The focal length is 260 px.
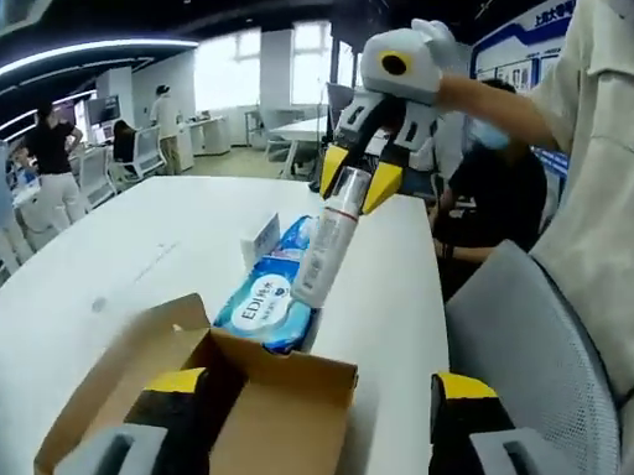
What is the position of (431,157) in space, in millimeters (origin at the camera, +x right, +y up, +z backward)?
(820, 587, -1698)

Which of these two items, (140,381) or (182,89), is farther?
(182,89)

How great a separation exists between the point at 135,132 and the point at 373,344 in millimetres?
3006

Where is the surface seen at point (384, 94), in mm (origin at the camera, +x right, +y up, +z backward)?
(66, 144, -227)

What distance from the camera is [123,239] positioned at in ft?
1.835

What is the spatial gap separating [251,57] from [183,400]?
5063mm

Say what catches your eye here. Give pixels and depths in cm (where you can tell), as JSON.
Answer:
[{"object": "beige shirt", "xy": [632, 179]}, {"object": "blue wipes pack", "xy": [269, 301], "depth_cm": 34.5}, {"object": "clear plastic bottle", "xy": [326, 248]}, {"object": "box wall", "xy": [297, 372], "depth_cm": 23.5}, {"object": "small white card", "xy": [265, 239], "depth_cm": 48.2}, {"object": "grey chair", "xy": [533, 340], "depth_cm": 21.1}]

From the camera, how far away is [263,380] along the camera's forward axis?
0.265 metres

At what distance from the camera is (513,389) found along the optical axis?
20.2cm

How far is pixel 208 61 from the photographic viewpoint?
3.819m

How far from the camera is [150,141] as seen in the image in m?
2.383

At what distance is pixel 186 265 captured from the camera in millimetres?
474

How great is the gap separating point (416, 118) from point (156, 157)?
10.419 ft

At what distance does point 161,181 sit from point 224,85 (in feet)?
13.457

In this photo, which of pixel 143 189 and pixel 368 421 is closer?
pixel 368 421

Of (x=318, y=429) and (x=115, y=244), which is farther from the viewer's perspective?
(x=115, y=244)

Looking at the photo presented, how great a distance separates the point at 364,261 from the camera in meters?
0.494

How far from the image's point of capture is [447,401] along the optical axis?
7.5 cm
